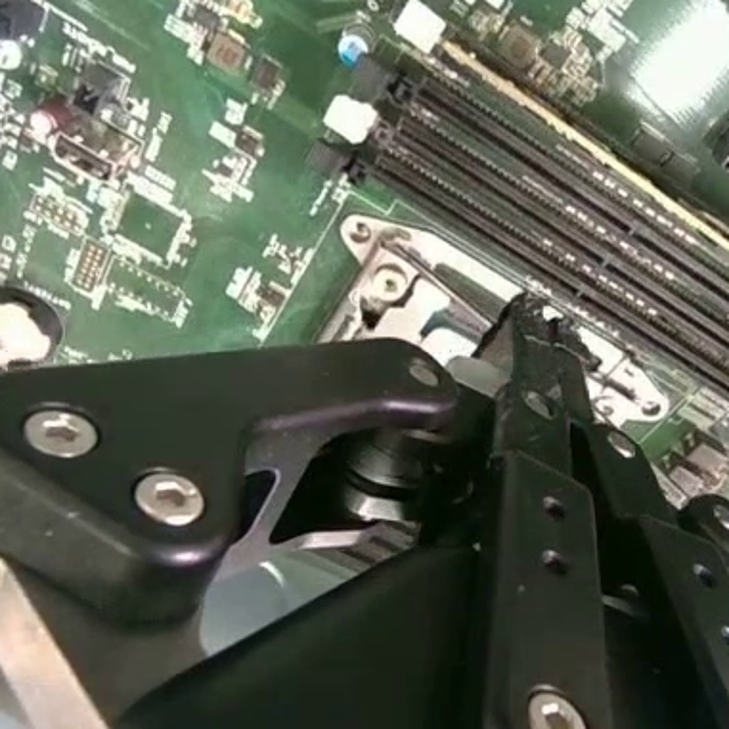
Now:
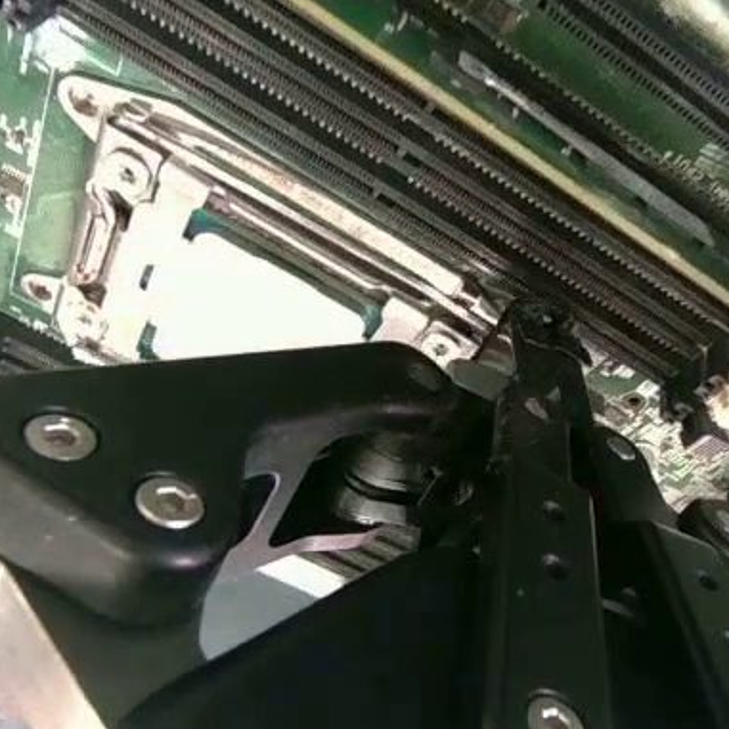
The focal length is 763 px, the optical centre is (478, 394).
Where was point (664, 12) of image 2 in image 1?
out of view
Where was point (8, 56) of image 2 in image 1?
[304, 203]
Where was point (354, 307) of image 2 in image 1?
hidden
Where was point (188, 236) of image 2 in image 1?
[424, 332]
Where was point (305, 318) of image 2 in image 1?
hidden
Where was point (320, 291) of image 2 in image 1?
hidden
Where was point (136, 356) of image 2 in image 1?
hidden
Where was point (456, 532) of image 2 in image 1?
on the gripper
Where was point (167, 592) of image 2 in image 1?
on the gripper
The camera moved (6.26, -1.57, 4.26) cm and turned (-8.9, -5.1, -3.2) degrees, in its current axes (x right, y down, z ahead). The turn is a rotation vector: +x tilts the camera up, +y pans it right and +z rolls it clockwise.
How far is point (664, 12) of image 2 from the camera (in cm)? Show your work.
Same point in image 1: out of view, so can't triangulate
Depth ≈ 10.9 cm
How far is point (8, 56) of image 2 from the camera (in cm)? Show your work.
Same point in image 1: (304, 203)
Lens distortion: too large to triangulate
Depth ≈ 13.6 cm
